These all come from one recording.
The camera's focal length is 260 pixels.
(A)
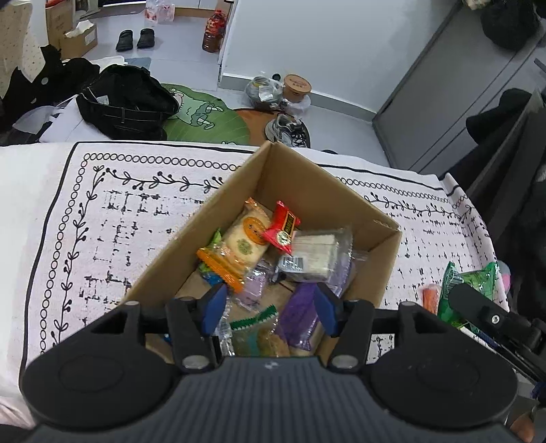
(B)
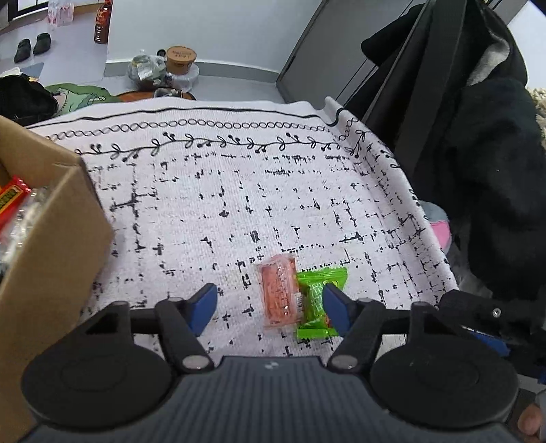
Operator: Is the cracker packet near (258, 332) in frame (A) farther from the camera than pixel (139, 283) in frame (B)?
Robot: yes
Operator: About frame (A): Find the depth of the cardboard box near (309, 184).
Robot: 24.3 cm
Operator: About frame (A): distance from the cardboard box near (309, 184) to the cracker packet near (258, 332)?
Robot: 14.4 cm
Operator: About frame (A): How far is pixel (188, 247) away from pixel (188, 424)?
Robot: 16.2 cm
